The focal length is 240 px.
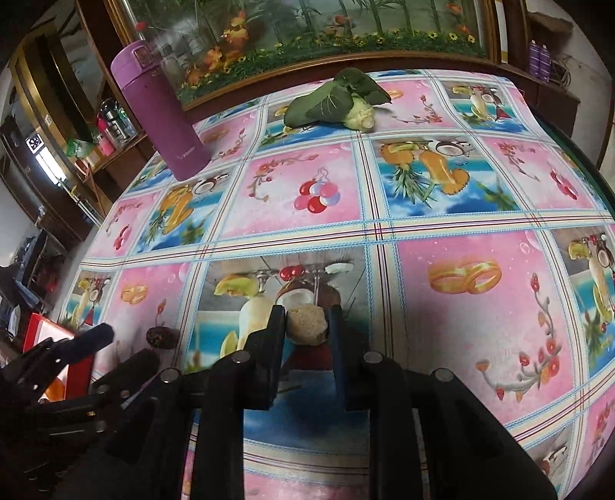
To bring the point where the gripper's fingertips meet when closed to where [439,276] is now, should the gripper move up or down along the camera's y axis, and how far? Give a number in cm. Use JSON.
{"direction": "up", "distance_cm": 2.2}

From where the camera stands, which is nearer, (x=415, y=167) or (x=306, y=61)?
(x=415, y=167)

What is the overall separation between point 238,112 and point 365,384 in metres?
0.443

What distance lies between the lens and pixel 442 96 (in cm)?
25.1

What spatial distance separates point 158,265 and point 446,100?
1.419ft

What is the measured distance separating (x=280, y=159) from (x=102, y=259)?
0.978 feet

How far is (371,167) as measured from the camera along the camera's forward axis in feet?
0.673

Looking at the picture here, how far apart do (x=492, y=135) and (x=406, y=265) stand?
9.36 inches

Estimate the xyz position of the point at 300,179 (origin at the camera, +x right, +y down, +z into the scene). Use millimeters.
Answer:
(-4, -72, 221)

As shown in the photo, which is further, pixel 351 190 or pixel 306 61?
pixel 306 61

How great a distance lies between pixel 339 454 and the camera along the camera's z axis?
0.285ft

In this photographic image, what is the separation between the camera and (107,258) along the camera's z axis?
10.02 inches

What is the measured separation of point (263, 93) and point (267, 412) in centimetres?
119.4

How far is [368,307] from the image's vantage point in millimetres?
131

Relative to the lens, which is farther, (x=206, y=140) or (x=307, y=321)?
(x=206, y=140)

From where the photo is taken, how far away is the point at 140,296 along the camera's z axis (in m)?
0.190

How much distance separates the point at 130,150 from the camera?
39.68 inches

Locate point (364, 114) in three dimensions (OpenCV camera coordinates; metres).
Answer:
(0.067, -0.157, 0.228)

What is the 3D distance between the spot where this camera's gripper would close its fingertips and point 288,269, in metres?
0.044

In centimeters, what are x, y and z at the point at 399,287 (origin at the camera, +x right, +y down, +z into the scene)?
(5.6, 2.0, 13.3)

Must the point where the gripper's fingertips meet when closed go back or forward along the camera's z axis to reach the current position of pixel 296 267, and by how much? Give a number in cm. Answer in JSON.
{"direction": "forward", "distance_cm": 3.2}

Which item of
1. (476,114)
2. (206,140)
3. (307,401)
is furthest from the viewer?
(206,140)

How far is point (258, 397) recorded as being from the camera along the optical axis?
6.3 centimetres

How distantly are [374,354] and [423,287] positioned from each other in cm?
6.8

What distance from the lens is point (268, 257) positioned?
173 mm

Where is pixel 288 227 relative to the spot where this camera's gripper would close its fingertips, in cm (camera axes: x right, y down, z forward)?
(-1.4, -5.8, 5.7)

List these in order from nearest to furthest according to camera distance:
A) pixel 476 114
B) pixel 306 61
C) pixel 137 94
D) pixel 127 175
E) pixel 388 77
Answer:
pixel 137 94 < pixel 476 114 < pixel 388 77 < pixel 306 61 < pixel 127 175
